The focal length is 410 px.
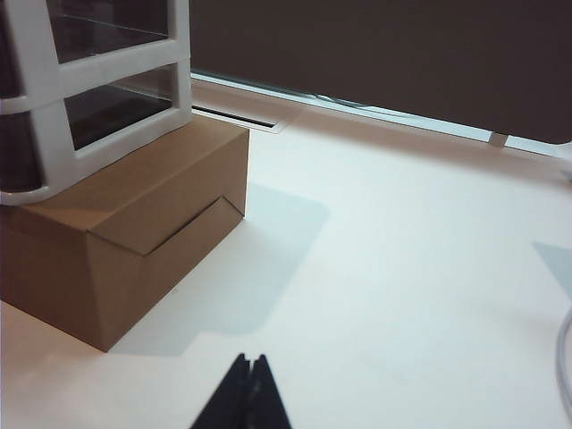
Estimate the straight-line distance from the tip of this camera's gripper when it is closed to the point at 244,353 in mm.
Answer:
169

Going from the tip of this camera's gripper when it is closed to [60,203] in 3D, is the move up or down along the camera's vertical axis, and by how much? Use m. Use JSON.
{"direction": "up", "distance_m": 0.042}

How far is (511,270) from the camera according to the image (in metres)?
0.359

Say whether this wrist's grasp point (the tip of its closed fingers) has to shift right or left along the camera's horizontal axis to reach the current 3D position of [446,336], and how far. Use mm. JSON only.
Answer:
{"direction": "right", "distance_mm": 118}

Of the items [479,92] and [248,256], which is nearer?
[248,256]

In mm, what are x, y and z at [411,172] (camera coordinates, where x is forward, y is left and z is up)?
(499, -148, 49)

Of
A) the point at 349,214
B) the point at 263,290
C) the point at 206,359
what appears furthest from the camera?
the point at 349,214

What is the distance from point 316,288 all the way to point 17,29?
0.782ft

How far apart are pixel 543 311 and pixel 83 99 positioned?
1.178ft

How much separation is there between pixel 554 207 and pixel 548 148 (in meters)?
0.198

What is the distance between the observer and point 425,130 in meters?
0.631

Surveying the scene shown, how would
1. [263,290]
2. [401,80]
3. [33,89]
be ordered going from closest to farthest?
[33,89], [263,290], [401,80]

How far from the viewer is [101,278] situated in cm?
22.0

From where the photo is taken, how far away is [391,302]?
1.011 ft

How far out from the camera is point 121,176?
245mm

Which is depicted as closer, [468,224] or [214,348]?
[214,348]

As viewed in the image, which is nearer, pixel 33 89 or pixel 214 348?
pixel 33 89

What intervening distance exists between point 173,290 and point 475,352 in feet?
0.704

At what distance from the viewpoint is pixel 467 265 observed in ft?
1.171

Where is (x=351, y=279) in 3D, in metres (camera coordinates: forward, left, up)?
(0.326, -0.049, -0.053)

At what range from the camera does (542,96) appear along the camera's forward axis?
1.767ft

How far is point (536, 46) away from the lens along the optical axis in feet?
1.668

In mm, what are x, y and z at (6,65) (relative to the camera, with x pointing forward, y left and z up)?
(180, 126, 65)

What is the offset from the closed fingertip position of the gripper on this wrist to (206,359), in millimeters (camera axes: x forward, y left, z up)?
(154, 43, -53)

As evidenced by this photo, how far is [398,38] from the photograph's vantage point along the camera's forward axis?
56.0 cm

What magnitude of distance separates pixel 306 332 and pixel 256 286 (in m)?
0.054

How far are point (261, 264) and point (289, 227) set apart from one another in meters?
0.059
